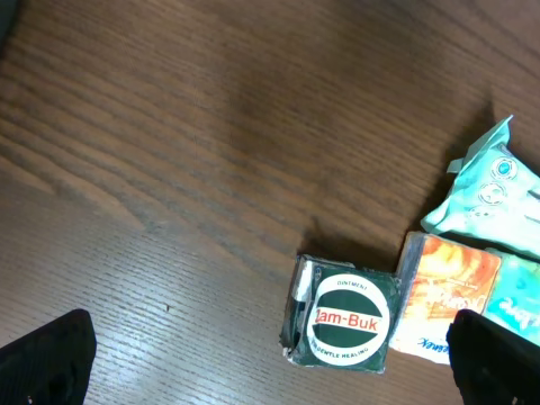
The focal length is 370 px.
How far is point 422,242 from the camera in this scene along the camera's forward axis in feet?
0.730

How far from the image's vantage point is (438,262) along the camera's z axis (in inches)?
8.66

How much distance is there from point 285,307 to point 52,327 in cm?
17.6

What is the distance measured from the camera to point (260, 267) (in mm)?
239

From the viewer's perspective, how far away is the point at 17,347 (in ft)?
0.235

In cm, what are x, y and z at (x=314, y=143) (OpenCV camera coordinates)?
(2.9, -3.8, 23.9)

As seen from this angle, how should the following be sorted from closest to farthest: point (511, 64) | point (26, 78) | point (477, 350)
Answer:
point (477, 350), point (26, 78), point (511, 64)

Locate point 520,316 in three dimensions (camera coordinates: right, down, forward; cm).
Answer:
(15.2, 6.9, 22.0)

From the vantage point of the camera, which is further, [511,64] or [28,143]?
[511,64]

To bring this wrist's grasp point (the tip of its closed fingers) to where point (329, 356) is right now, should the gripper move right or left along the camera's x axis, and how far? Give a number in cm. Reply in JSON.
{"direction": "right", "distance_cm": 3.6}

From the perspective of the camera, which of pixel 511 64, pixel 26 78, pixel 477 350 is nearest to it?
pixel 477 350

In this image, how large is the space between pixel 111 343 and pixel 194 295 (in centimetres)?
6.1

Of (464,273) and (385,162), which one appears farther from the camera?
(385,162)

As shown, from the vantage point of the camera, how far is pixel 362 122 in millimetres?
241

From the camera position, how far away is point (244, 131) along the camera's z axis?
235mm

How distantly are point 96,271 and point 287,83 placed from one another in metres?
0.171

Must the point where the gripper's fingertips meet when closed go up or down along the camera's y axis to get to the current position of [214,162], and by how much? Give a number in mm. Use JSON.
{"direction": "up", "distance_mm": 59}

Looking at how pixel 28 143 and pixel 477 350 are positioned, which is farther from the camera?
pixel 28 143

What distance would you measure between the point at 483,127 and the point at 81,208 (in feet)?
0.887

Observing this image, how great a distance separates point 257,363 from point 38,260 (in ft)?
0.507

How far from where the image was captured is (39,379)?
0.075 metres

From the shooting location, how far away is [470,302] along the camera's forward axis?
8.74 inches

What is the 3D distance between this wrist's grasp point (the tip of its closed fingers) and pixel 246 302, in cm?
14.8

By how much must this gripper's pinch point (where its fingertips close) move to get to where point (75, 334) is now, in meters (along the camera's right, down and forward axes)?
(-0.046, -0.002, -0.007)

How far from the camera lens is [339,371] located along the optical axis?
247 mm

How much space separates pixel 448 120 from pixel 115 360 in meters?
0.271

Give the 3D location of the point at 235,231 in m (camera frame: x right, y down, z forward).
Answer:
(-0.022, 0.019, 0.237)
